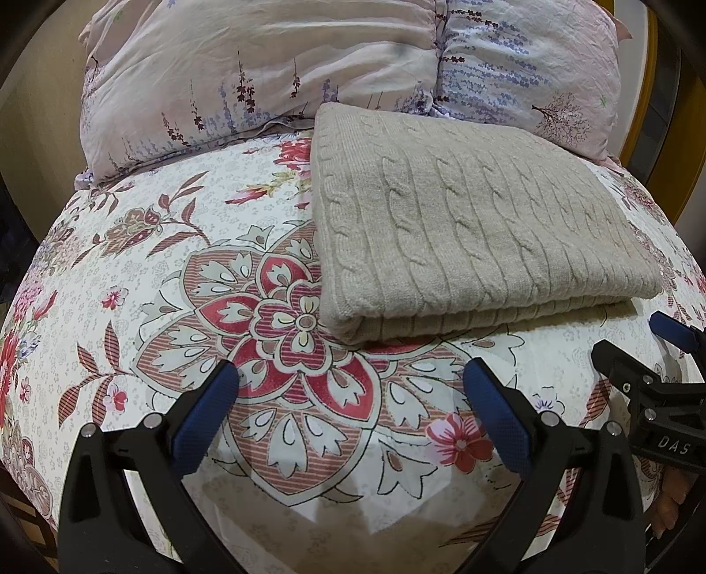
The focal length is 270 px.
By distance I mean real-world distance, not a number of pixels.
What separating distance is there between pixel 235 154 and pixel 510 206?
26.2cm

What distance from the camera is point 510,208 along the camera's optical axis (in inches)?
4.61

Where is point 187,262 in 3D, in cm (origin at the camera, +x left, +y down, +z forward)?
(10.5, -1.7, 15.1)

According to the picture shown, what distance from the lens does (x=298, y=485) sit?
0.267 ft

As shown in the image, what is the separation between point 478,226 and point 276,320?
103 mm

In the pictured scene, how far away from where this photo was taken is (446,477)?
80 millimetres

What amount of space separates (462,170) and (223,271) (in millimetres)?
143

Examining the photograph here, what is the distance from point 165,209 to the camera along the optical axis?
192 millimetres

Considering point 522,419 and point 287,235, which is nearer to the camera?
point 522,419

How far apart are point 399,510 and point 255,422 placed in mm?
67

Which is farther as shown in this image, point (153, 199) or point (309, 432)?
point (153, 199)

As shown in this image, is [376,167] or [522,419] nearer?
[522,419]

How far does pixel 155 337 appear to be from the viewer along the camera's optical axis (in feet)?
0.388

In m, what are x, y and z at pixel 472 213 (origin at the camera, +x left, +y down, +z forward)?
(-0.056, -0.035, 0.114)

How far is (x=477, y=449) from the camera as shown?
86 millimetres

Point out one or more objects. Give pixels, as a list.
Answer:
- beige cable-knit sweater (463, 239)
- bed (110, 274)

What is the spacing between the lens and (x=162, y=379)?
0.341 feet

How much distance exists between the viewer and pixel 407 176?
117mm
